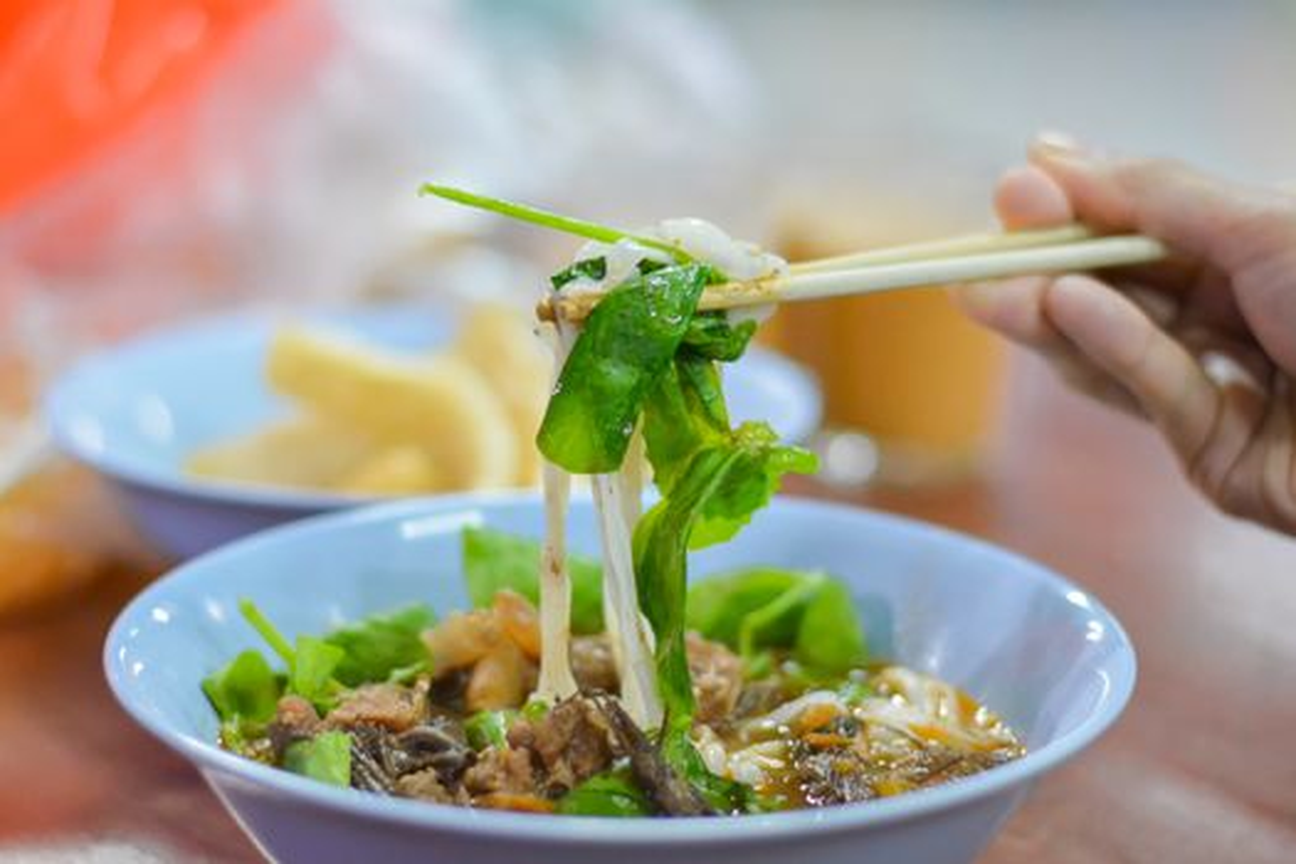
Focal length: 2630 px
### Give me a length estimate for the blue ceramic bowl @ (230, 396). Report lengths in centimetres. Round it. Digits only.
19

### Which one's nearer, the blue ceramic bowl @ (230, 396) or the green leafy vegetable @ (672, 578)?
green leafy vegetable

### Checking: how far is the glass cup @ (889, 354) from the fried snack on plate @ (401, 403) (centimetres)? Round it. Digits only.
16

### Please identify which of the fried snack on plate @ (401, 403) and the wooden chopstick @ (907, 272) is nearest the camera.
wooden chopstick

